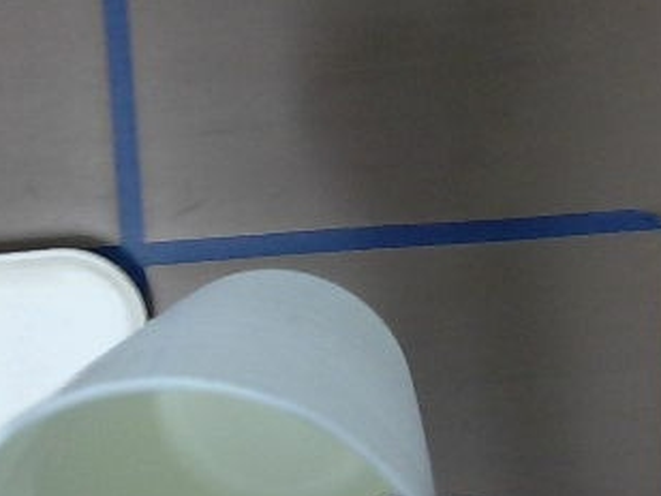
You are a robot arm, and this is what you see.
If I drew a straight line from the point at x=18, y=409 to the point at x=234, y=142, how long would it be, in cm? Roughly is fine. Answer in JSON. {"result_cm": 15}
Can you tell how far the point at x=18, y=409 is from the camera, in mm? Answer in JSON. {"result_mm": 436}
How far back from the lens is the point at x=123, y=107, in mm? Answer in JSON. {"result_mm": 409}
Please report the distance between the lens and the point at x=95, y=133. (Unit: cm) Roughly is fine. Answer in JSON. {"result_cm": 41}
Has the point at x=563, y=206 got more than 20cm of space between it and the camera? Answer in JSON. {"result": true}
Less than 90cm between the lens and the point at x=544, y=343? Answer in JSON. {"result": true}
